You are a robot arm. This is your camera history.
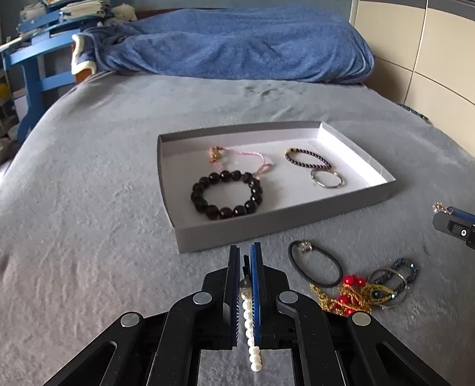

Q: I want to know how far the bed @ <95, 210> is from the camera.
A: Looks like 9.6 inches.
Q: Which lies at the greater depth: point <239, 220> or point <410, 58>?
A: My answer is point <410, 58>.
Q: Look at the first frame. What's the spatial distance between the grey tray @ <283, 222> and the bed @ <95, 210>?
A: It's about 8.6 inches.
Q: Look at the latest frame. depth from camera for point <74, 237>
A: 8.2 inches from the camera.
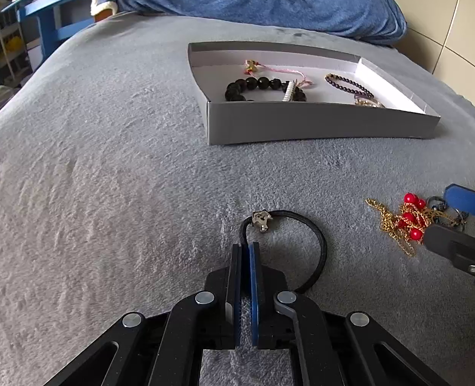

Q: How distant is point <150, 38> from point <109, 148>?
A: About 16.0 inches.
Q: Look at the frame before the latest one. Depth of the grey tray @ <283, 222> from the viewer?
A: The camera is 8.9 inches from the grey tray @ <283, 222>.
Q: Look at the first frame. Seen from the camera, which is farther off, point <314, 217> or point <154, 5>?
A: Point <154, 5> lies farther out.
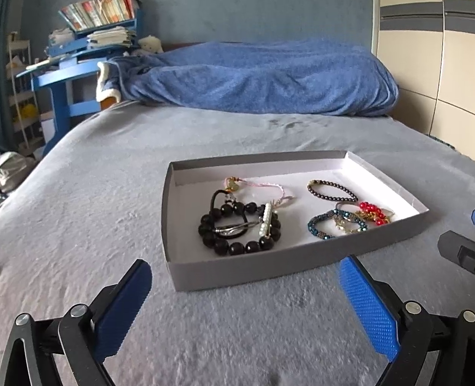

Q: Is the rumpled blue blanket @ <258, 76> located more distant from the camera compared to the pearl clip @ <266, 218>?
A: Yes
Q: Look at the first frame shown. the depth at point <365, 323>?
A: Roughly 2.3 inches.
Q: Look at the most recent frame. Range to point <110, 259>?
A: About 7.9 inches.
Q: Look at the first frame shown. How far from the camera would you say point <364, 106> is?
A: Approximately 27.6 inches.
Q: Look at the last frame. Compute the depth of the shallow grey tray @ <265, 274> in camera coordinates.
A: About 7.1 inches.
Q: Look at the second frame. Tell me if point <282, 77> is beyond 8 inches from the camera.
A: Yes
